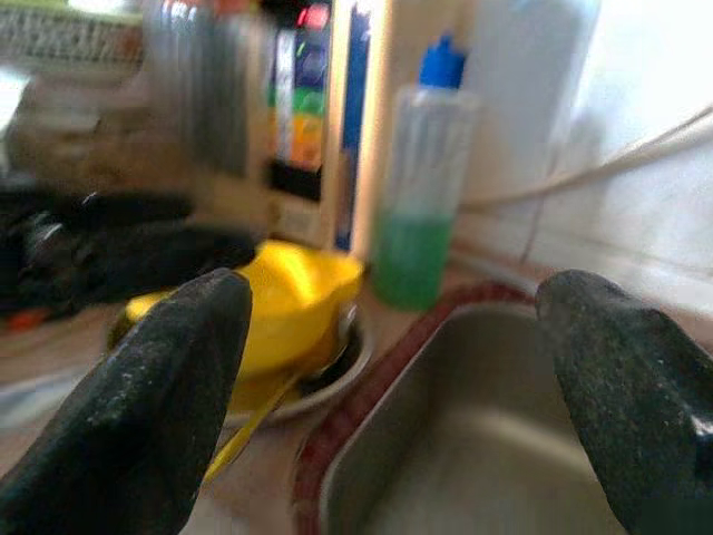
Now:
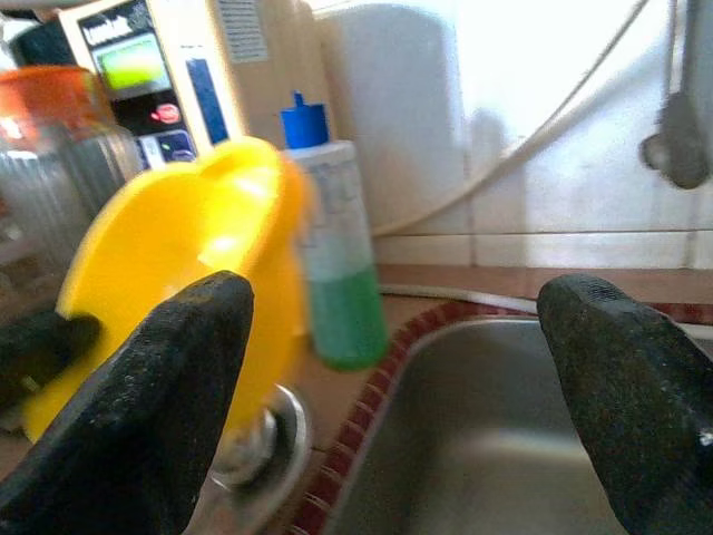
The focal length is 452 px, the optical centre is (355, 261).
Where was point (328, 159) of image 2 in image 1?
[455, 105]
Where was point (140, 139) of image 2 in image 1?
[278, 36]
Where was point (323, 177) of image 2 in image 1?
[446, 119]
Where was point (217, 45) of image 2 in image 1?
out of view
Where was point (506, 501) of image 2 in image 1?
[492, 475]
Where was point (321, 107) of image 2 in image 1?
[463, 57]
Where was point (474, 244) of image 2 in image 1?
[533, 237]
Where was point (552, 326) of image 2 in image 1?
on the gripper
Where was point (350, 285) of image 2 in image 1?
[429, 230]
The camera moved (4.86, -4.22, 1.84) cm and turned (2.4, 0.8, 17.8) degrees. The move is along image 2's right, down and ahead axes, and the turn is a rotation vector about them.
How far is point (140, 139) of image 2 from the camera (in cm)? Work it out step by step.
Match in image 1: (278, 36)
Lens distortion: small
With the camera's turn undone = (278, 36) rotated by (-2.4, -0.8, -17.8) degrees = (212, 93)
Shift in x = 212 - 140 = 72 px
Pixels from centre = 212 - 355 = -143 px
Depth = (focal length × move right - pixels from centre × move ahead) / shift = (452 × 4.86 - (-143) × 1.84) / 72 = (2196.72 - (-263.12)) / 72 = 2459.84 / 72 = 34.2 cm
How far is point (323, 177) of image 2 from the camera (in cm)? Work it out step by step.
Match in image 1: (446, 119)
Lens distortion: small
With the camera's turn undone = (446, 119) rotated by (-2.4, -0.8, -17.8) degrees = (394, 120)
Shift in x = 394 - 323 = 71 px
Pixels from centre = 394 - 355 = 39 px
Depth = (focal length × move right - pixels from centre × move ahead) / shift = (452 × 4.86 - 39 × 1.84) / 71 = (2196.72 - 71.76) / 71 = 2124.96 / 71 = 29.9 cm
